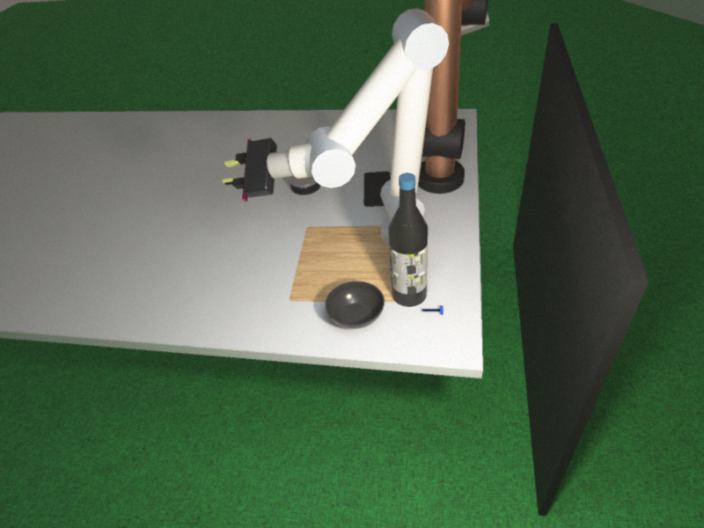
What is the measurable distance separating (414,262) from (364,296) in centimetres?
15.6

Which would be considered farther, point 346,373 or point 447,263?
point 346,373

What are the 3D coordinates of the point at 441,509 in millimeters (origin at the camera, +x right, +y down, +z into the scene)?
(237, 653, 1357)

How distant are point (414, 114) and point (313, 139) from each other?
0.209 meters

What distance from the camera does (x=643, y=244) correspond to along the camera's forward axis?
2015 millimetres

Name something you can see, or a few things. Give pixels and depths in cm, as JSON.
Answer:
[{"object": "can", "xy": [304, 185], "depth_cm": 139.0}, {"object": "phone", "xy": [374, 187], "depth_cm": 139.7}, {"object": "bottle", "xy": [408, 247], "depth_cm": 96.7}, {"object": "bowl", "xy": [355, 304], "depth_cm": 109.5}]

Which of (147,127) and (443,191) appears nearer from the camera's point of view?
(443,191)

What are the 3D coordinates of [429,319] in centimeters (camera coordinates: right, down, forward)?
(15.9, 11.3, 105.4)

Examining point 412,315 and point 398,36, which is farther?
point 412,315

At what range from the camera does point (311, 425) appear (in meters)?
1.571

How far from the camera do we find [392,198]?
45.06 inches

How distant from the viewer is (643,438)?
56.99 inches

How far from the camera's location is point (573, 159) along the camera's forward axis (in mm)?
1129

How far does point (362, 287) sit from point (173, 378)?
38.07 inches

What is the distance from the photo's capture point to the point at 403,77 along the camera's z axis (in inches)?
36.49

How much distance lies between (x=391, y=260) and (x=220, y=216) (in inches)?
22.49

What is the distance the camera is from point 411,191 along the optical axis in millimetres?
909

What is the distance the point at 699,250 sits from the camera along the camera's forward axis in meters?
1.963
